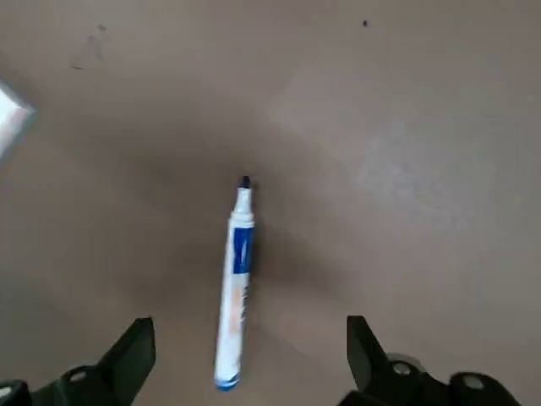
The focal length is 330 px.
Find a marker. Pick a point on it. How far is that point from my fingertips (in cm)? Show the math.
Where the fingertips would meet: pixel (253, 319), depth ≈ 15.6 cm
Marker: pixel (241, 220), depth ≈ 19.4 cm
Ahead = object depth − fingertip depth = 19.4 − 15.6 = 3.8 cm
Right of the fingertips ≈ -0.9 cm
Down from the fingertips ≈ -4.5 cm
Distance = √(ahead² + right² + down²) = √(3.8² + (-0.9)² + (-4.5)²) = 6.0 cm
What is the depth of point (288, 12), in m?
0.187
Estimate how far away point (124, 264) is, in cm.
21.3
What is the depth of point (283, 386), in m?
0.216
